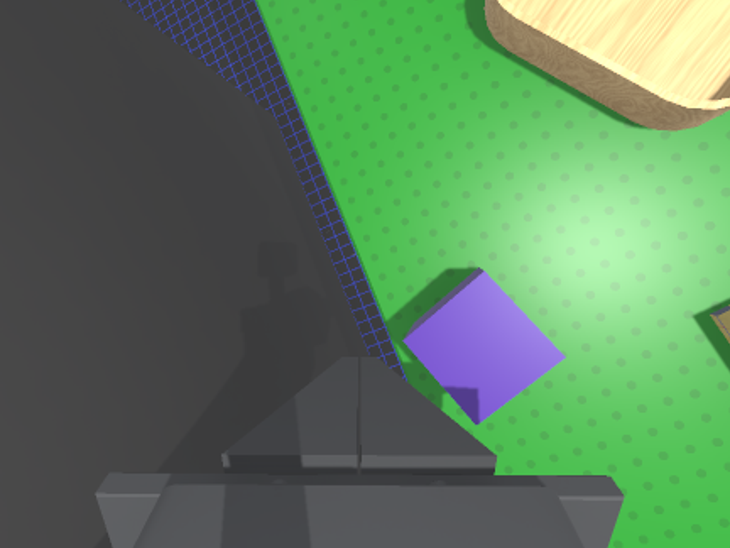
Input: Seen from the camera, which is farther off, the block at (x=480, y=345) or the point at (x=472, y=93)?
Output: Of the block at (x=480, y=345) and the point at (x=472, y=93), the camera is farther from the point at (x=472, y=93).
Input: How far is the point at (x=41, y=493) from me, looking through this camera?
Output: From the look of it, the point at (x=41, y=493) is 0.291 m from the camera.
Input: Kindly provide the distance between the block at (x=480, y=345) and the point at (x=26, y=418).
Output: The Euclidean distance from the block at (x=480, y=345) to the point at (x=26, y=418) measures 0.339 m.
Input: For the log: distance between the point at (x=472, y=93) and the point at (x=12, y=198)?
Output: Measured in 3D, the distance from the point at (x=472, y=93) to the point at (x=12, y=198) is 0.397 m.
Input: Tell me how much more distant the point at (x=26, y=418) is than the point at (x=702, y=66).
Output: Relative to the point at (x=702, y=66), the point at (x=26, y=418) is further back by 0.122 m.
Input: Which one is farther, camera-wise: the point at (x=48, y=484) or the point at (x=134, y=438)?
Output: Of the point at (x=48, y=484) and the point at (x=134, y=438), the more remote from the camera is the point at (x=134, y=438).
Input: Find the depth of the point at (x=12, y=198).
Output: The range from the camera to the point at (x=12, y=198) is 0.344 m.
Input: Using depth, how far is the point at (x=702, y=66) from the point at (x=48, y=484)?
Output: The 3D distance between the point at (x=702, y=66) and the point at (x=48, y=484) comes to 0.474 m.
